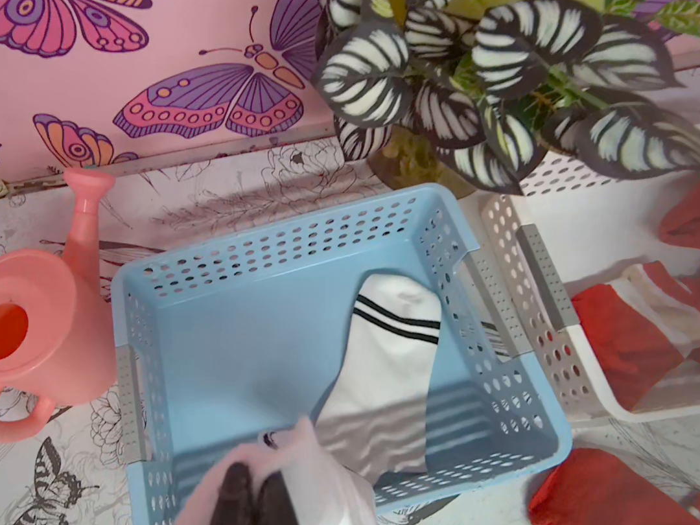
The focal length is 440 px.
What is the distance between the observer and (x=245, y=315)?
413 mm

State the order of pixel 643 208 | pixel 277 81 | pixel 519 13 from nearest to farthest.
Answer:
pixel 519 13, pixel 277 81, pixel 643 208

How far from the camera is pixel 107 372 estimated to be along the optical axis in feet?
1.158

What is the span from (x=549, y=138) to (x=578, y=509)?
0.849 ft

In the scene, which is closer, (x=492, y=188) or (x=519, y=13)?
(x=519, y=13)

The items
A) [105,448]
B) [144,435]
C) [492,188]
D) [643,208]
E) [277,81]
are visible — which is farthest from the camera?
[643,208]

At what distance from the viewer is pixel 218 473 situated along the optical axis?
9.3 centimetres

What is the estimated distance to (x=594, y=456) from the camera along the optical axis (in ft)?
1.299

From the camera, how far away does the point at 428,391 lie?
40.8cm

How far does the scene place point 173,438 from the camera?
362 mm

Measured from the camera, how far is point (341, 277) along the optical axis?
44.1cm

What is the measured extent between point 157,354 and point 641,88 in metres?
0.382

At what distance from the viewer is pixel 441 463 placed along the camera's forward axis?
388 millimetres

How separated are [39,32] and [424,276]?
41.8 centimetres

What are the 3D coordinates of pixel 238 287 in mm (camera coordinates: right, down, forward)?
(-114, 23, 422)

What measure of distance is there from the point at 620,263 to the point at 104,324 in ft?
1.578

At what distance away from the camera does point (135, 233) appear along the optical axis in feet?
1.423

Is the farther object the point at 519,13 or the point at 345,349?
the point at 345,349

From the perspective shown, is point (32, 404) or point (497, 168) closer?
point (497, 168)

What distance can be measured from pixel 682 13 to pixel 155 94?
1.403 ft

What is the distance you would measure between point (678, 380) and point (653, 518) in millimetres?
131

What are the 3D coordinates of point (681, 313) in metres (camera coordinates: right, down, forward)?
(0.272, 0.039, 0.445)

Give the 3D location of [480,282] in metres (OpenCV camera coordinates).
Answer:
(0.095, 0.014, 0.369)
